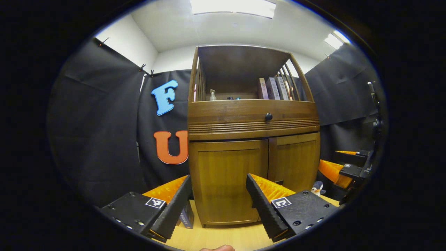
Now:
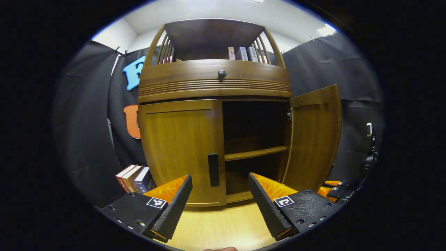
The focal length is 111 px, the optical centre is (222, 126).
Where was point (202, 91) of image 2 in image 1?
[252, 133]
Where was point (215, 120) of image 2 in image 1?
[261, 158]
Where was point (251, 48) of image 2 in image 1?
[279, 78]
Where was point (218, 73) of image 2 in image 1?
[265, 116]
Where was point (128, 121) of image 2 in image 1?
[158, 146]
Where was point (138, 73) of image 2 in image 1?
[168, 98]
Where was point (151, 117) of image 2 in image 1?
[203, 155]
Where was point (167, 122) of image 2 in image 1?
[219, 160]
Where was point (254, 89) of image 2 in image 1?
[292, 128]
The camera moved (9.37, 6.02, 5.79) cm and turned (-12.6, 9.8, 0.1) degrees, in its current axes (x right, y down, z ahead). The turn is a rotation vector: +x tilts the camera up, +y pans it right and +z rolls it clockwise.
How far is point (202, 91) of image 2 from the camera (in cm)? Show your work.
In image 1: (252, 133)
Lens distortion: too large to triangulate
Estimated depth ≈ 30.3 cm
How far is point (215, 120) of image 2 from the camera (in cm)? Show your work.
In image 1: (261, 158)
Lens distortion: too large to triangulate
Estimated depth ≈ 33.1 cm
